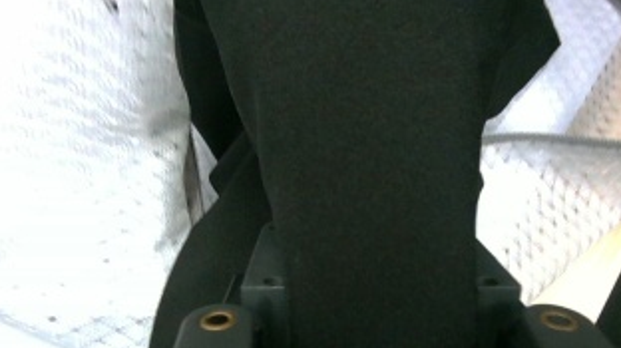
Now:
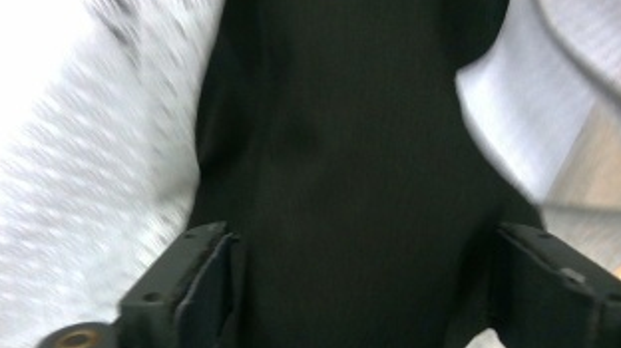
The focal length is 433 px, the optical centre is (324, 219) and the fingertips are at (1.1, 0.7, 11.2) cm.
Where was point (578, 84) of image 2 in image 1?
[610, 8]
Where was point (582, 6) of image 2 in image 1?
out of view
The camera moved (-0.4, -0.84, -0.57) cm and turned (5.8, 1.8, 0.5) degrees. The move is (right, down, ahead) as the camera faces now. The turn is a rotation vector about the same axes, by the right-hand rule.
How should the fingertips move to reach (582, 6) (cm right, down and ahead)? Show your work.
Match in image 1: out of view, so can't triangulate
Estimated depth: about 21.8 cm
Right of the camera: about 13.2 cm
Down from the camera: about -10.9 cm
From the fingertips = (right, down, depth) - fingertips = (13.2, -10.9, 21.8) - (1.1, 0.7, 11.2) = (12.1, -11.6, 10.6) cm
Between the fingers? no
